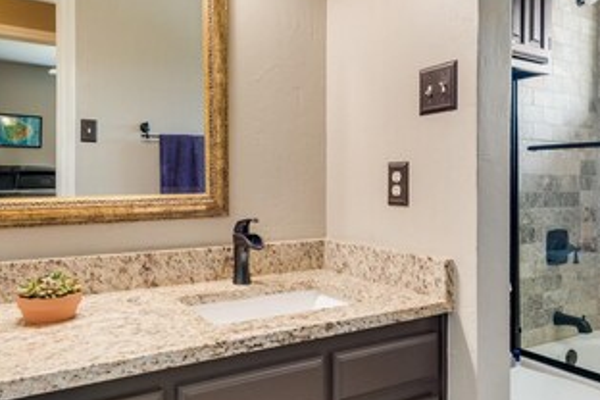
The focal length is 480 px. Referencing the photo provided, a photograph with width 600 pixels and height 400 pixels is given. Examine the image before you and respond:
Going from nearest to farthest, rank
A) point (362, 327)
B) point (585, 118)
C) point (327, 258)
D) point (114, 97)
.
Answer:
point (362, 327) < point (114, 97) < point (327, 258) < point (585, 118)

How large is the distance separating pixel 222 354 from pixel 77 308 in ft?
1.38

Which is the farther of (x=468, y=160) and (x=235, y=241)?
(x=235, y=241)

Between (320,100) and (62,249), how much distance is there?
0.96m

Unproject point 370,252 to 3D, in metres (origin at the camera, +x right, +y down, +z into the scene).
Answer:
(0.23, 0.16, 1.53)

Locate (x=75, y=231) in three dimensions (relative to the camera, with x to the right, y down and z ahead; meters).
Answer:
(-0.63, 0.08, 1.36)

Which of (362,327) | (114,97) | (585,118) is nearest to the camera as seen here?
(362,327)

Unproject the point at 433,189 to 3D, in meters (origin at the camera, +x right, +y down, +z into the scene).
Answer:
(0.37, -0.03, 1.32)

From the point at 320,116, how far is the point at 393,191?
1.46 ft

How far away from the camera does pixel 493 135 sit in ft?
4.03

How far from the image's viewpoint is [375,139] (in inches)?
60.2

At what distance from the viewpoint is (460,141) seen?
4.06ft

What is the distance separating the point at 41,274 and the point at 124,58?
650mm

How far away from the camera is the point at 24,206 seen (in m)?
1.28

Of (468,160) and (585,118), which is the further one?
(585,118)

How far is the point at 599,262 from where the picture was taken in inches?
98.1

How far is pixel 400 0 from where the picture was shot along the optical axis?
141 centimetres

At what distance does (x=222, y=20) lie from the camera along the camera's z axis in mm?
1516

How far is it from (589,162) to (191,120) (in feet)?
6.86

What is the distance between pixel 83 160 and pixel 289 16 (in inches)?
33.0

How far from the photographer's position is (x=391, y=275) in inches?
56.9

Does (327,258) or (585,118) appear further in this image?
(585,118)

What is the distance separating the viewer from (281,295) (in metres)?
1.51
